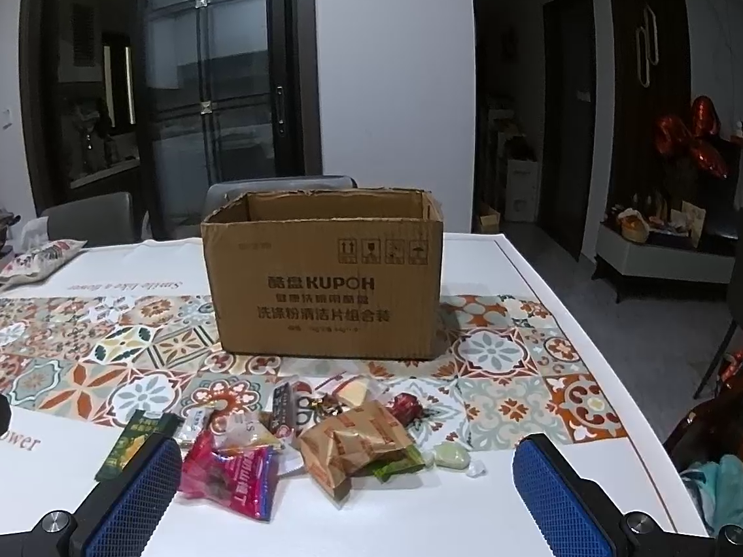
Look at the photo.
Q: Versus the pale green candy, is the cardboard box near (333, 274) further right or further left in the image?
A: left
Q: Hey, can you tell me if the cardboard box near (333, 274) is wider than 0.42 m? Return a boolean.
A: false
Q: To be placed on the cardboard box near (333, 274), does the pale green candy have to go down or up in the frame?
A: up
